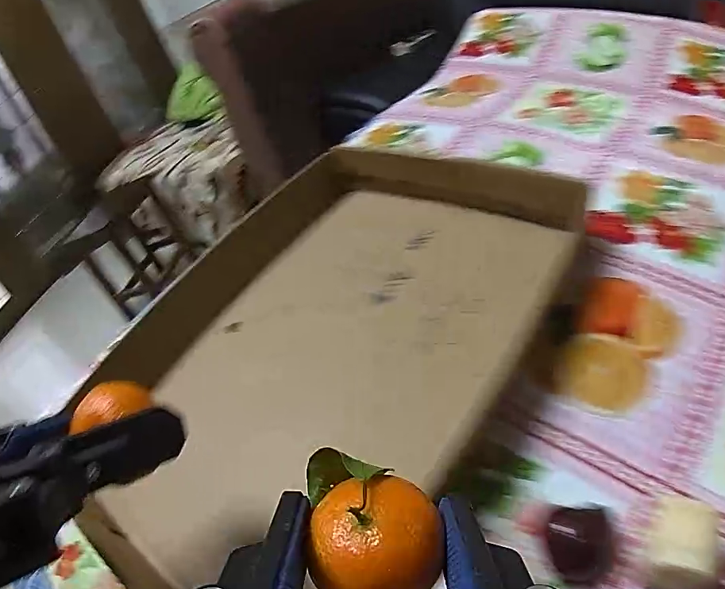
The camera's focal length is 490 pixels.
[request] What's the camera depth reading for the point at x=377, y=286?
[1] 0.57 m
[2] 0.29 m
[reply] 2
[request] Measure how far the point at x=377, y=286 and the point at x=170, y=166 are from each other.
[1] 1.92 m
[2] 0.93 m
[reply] 1
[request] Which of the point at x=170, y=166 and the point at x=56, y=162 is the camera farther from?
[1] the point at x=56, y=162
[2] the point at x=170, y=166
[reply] 1
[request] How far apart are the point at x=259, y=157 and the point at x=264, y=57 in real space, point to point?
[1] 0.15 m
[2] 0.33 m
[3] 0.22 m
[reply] 2
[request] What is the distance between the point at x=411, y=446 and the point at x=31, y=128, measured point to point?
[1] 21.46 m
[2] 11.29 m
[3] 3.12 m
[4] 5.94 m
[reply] 3
